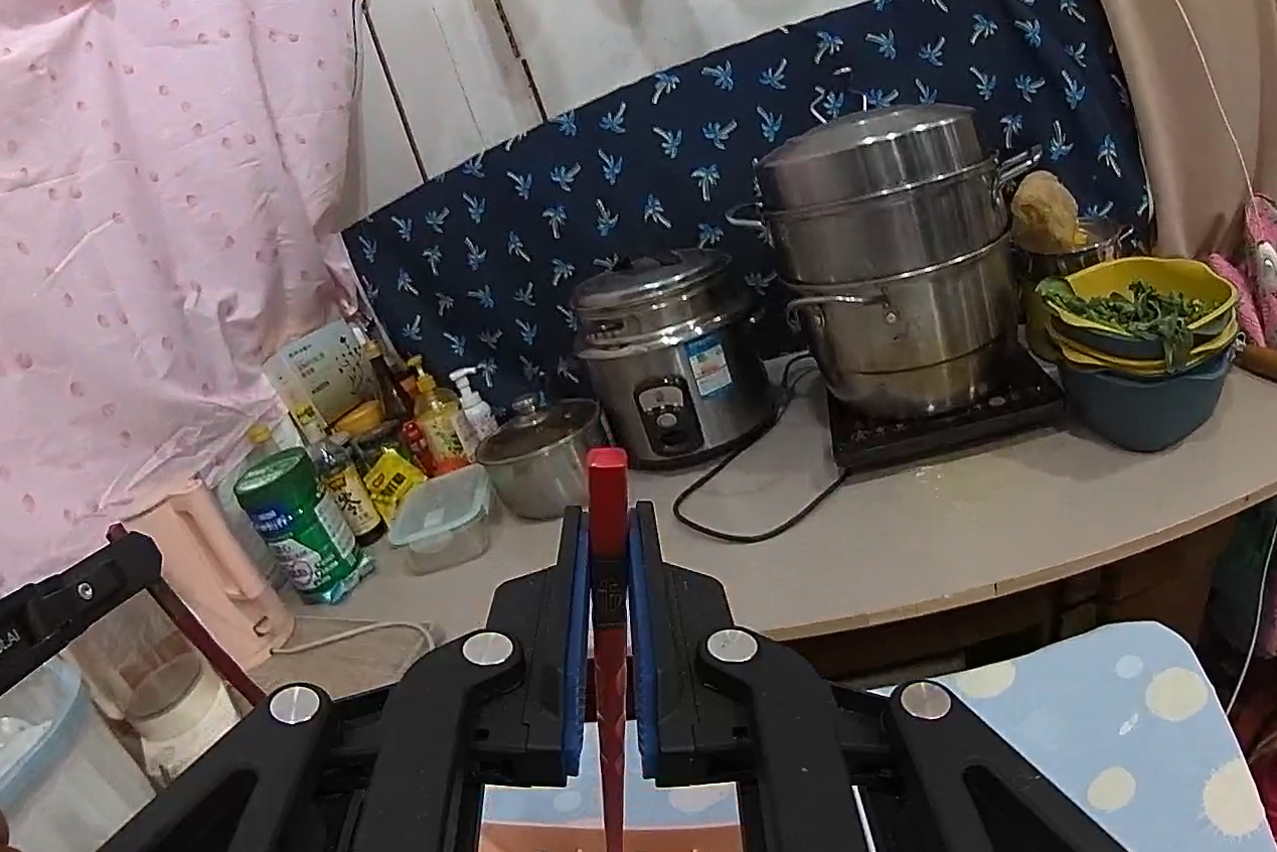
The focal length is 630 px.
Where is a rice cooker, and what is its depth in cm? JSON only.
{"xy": [665, 325], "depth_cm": 77.6}
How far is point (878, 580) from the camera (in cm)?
50.0
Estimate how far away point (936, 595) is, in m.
0.45
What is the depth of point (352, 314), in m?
1.22
